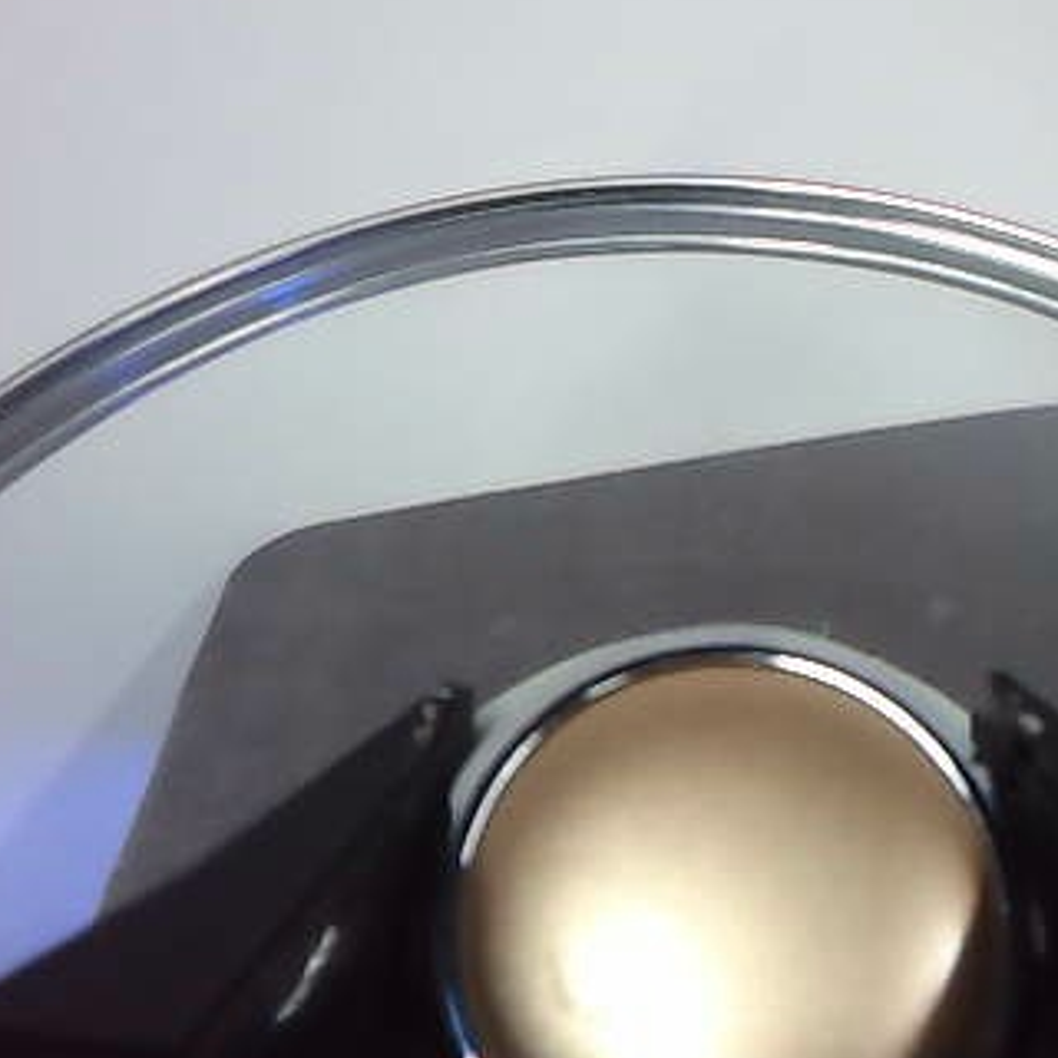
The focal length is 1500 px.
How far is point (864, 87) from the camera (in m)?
0.876
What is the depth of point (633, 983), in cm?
9.8
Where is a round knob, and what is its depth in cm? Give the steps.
Position in the image: (735, 943)
Edge pixels: (457, 935), (1003, 935)
Size in pixels = 1003 − 457 = 546 px
Actual size ≈ 3.7 cm
Distance from the camera = focal length × actual size ÷ size in pixels = 1500 × 3.7 ÷ 546 = 10.2 cm
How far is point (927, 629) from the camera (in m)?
0.785
